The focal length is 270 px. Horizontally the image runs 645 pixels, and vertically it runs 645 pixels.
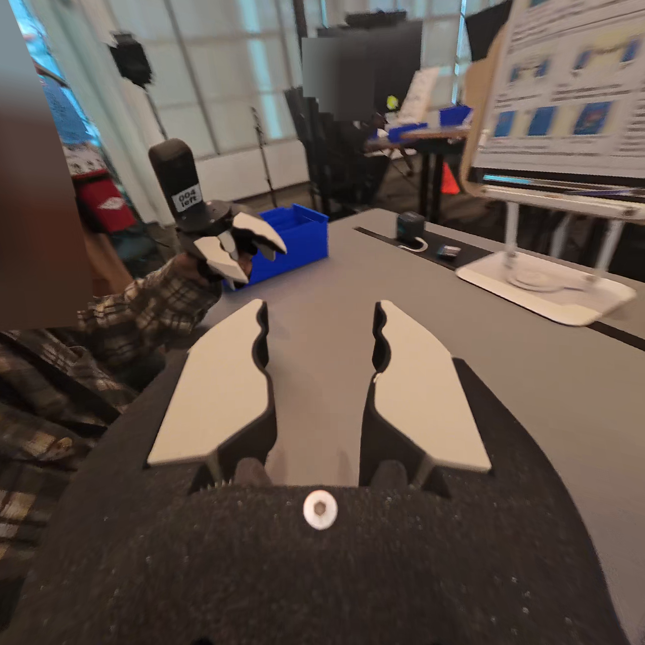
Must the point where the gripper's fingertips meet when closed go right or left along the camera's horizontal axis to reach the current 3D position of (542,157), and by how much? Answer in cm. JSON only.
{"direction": "right", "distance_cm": 31.2}

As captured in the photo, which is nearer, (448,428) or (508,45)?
(448,428)

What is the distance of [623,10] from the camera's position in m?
0.292

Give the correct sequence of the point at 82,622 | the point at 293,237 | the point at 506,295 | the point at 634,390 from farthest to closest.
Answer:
the point at 293,237, the point at 506,295, the point at 634,390, the point at 82,622

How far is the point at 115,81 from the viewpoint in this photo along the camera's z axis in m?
3.414

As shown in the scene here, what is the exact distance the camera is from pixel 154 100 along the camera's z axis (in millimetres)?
3839

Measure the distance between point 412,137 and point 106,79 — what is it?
397.5cm

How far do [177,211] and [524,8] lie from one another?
54.0cm

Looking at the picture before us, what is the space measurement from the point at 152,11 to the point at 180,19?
319mm

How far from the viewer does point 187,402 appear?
73 millimetres

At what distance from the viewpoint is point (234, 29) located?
384.8 cm

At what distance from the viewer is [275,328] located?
0.501 m

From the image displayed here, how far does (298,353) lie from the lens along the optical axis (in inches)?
17.31

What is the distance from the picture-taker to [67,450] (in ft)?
0.903

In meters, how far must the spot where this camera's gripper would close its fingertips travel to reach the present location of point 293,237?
0.526

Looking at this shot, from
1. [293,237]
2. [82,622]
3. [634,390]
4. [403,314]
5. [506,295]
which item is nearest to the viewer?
[82,622]

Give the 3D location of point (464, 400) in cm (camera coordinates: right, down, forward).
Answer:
(4.0, 2.2, 7.6)

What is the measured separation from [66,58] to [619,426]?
541.8 cm

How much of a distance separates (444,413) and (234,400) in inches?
2.25

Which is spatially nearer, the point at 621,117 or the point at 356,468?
the point at 356,468

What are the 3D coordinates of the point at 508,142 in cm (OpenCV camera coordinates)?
(28.6, -27.8, 41.7)

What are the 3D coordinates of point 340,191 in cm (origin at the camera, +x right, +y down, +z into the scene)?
(17.3, -126.2, 260.3)

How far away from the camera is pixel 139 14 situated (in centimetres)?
340.3

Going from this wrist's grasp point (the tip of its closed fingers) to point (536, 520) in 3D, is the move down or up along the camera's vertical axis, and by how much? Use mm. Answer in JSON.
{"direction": "down", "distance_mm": 47}

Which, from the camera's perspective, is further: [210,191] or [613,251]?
[210,191]

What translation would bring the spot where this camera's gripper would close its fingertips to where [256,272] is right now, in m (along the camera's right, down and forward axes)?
(-0.155, -0.108, 0.491)

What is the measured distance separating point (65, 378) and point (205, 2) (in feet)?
18.311
